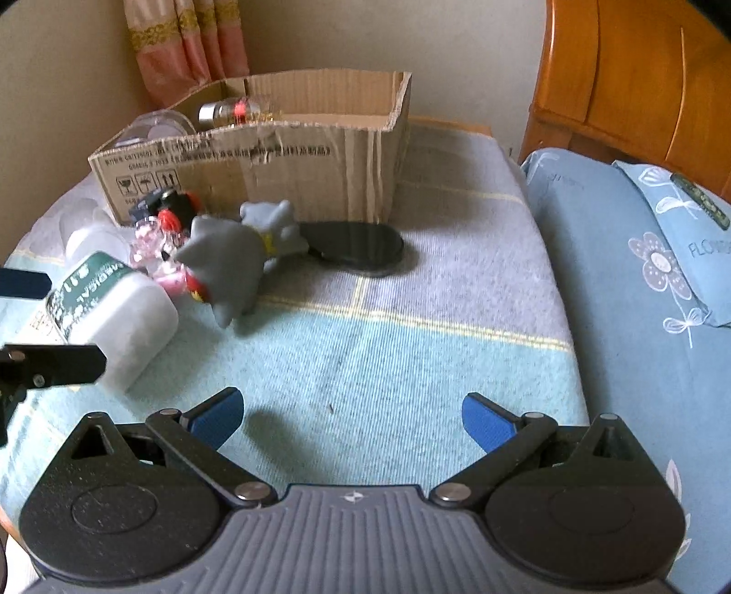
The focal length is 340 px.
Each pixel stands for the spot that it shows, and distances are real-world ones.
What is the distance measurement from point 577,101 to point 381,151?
0.65m

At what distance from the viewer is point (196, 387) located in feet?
0.53

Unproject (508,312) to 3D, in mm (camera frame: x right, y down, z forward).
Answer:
(93, -1, 189)

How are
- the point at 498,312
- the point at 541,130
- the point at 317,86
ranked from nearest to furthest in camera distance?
the point at 498,312
the point at 317,86
the point at 541,130

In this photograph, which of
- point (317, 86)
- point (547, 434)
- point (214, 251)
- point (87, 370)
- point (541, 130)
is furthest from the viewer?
point (541, 130)

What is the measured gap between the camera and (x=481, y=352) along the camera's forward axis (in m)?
0.17

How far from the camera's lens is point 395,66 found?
2.317 ft

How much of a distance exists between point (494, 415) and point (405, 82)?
0.31 metres

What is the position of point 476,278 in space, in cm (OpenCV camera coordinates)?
(7.8, -2.2, 20.7)

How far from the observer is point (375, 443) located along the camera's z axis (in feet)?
0.47

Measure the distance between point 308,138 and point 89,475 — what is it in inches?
7.57

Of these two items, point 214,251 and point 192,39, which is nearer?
point 214,251

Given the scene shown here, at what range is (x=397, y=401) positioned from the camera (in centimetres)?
15.7

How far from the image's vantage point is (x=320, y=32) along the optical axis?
2.172 feet

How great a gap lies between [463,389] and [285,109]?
40.2cm

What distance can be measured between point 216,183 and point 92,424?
189mm

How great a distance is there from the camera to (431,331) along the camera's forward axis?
0.18 m

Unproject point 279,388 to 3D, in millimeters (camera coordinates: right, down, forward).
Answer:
(-36, 37, 161)

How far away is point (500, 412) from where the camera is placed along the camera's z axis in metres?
0.10

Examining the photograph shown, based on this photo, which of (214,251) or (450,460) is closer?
(450,460)

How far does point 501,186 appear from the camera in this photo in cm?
28.2

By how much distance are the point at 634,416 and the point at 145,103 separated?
103.4cm
